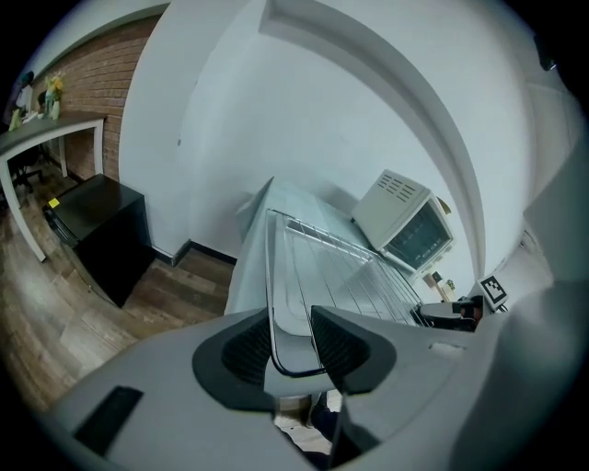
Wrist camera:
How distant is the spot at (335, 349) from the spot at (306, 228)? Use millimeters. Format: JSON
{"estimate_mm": 226}
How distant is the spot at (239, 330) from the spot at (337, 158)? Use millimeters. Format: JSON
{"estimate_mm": 688}
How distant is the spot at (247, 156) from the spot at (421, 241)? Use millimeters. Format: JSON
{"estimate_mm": 904}
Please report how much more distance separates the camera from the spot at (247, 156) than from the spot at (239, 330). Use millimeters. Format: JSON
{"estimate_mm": 504}
